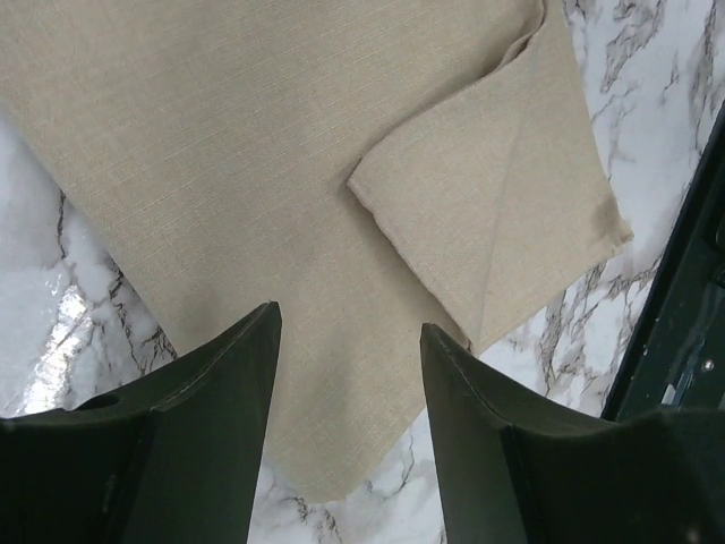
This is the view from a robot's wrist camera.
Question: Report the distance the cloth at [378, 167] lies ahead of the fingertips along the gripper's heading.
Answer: 3.2 inches

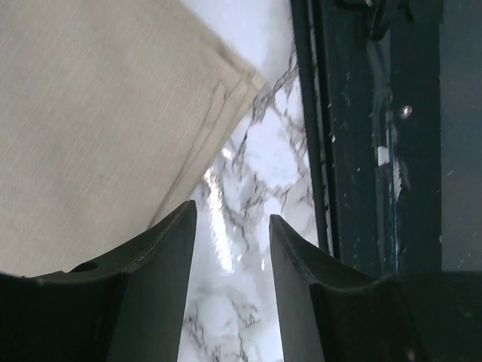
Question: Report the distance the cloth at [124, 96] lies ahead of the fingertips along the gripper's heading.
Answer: 2.7 inches

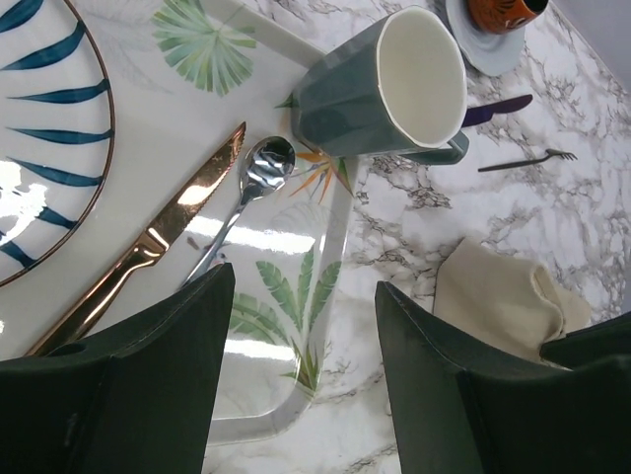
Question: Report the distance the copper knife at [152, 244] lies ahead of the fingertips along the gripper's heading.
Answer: 3.1 inches

